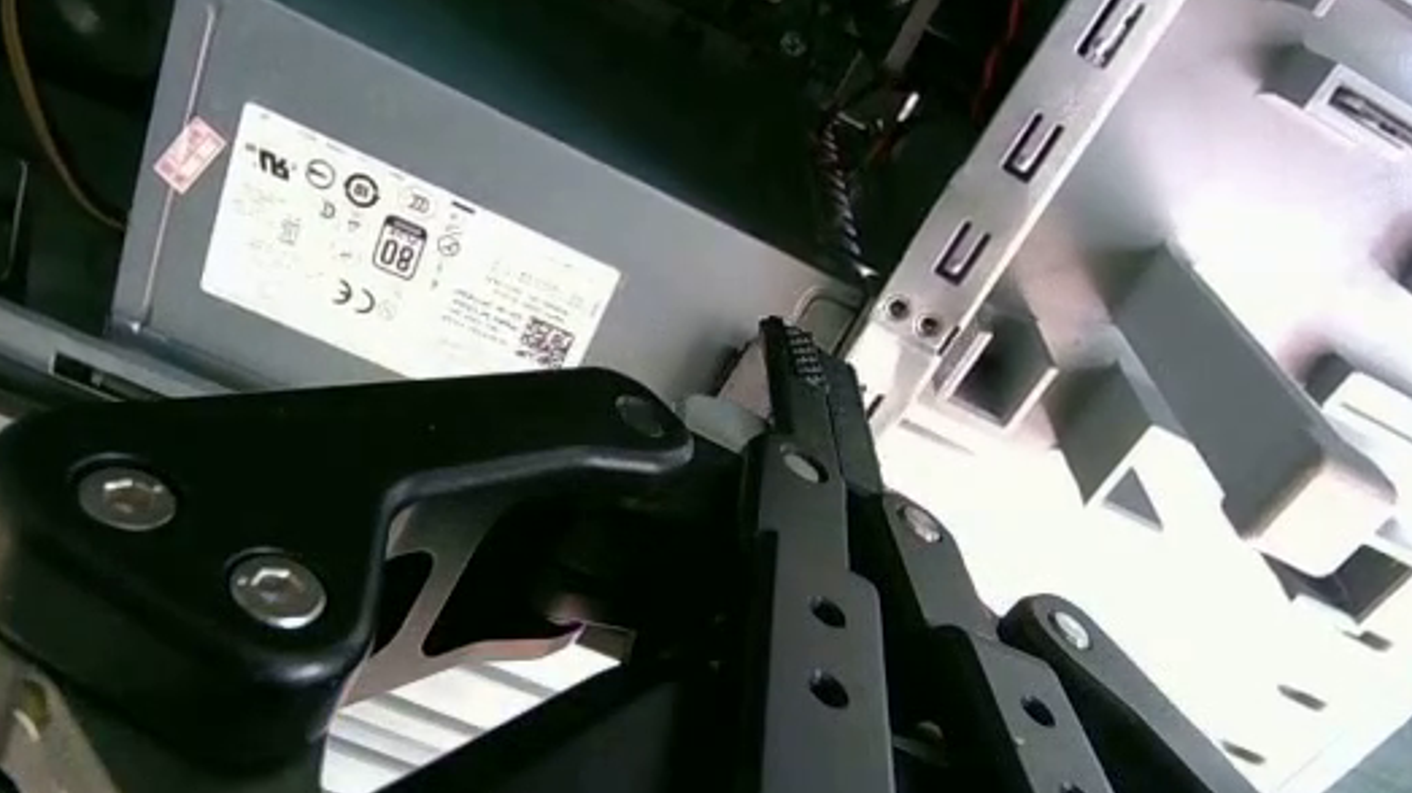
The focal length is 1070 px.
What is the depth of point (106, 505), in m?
0.075
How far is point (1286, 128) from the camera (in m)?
0.340
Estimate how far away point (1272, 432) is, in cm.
26.5
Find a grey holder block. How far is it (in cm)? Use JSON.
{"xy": [1305, 494], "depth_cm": 24.9}
